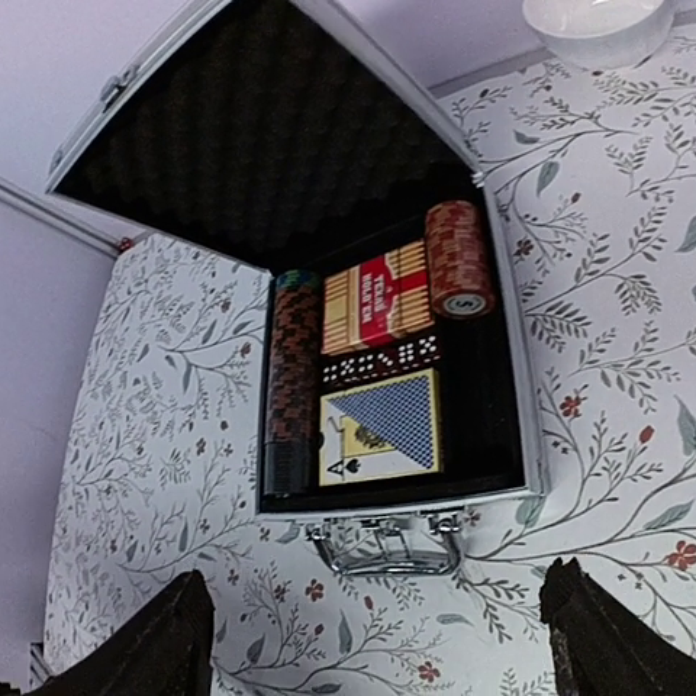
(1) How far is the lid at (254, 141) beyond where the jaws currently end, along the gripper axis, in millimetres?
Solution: 233
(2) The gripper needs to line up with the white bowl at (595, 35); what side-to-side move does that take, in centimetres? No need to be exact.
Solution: 15 right
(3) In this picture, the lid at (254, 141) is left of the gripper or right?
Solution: left
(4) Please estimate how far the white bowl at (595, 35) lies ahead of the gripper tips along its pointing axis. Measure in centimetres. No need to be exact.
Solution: 26
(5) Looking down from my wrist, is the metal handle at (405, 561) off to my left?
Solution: no
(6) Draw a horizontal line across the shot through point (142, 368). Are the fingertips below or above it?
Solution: below
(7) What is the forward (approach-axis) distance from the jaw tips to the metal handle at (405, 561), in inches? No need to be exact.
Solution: 5
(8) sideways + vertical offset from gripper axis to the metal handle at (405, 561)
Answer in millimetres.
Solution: 20 right, then 155 down
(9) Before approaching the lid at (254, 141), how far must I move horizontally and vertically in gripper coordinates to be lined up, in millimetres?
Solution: 69 left, then 81 up
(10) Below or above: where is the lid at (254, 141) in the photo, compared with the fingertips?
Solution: above
